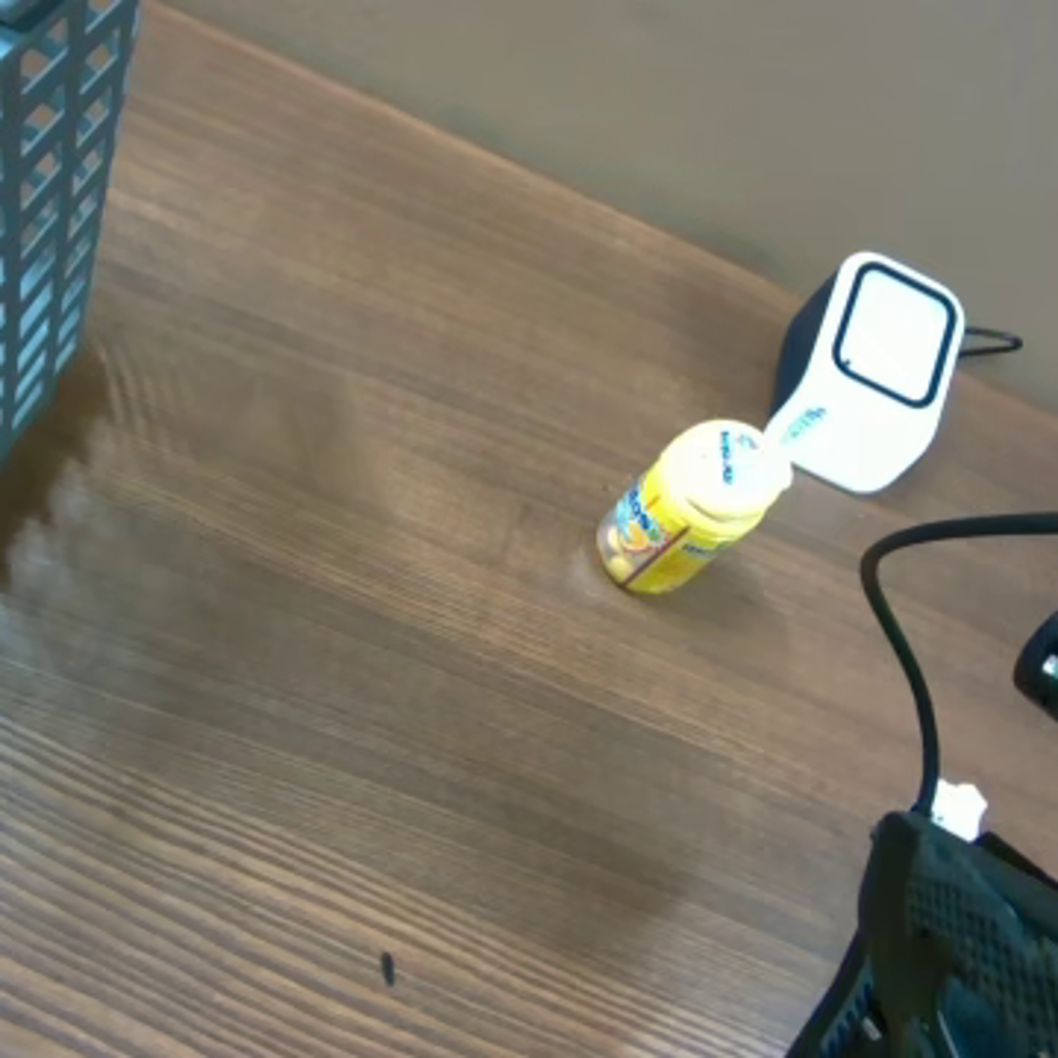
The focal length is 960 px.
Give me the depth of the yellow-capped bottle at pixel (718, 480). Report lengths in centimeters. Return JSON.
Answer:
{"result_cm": 45.3}
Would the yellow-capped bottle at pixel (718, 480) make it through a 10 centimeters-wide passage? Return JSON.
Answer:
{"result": true}
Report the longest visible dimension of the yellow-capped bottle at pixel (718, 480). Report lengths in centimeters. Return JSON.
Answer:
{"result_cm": 10.7}
